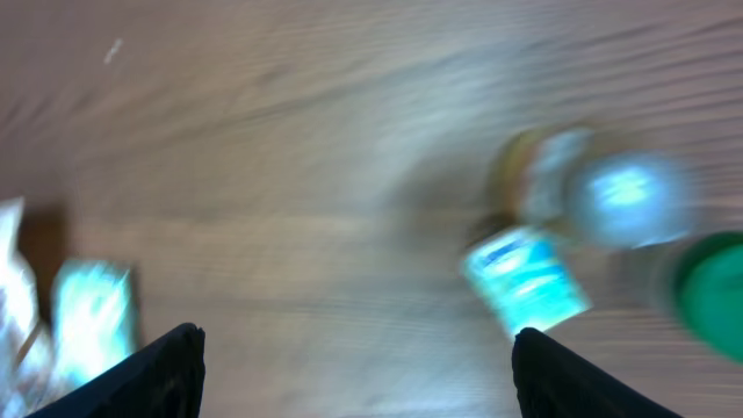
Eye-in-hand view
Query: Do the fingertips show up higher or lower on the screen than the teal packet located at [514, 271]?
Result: Lower
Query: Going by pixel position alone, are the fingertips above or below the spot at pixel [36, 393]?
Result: Above
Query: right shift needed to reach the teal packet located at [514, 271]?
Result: Yes
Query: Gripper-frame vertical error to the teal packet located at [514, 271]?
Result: Down by 7.8 cm
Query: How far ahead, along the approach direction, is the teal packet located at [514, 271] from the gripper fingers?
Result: Roughly 14.8 cm
